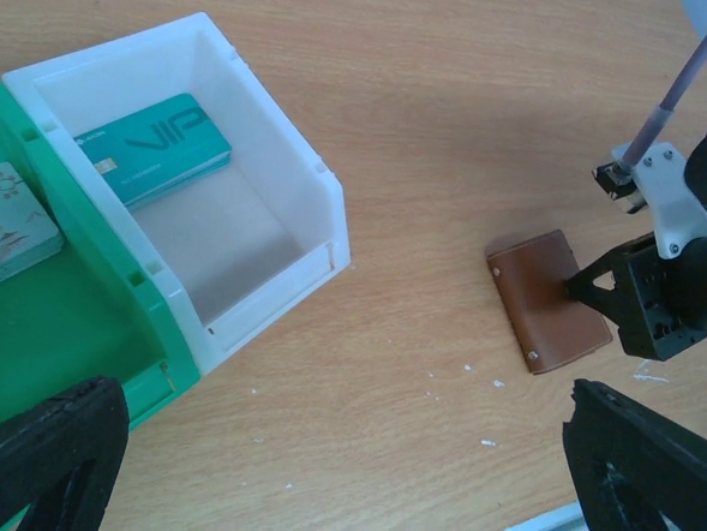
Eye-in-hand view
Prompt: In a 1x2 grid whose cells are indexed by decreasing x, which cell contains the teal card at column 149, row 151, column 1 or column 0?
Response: column 1

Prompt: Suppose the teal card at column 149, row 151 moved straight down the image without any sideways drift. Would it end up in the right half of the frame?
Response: no

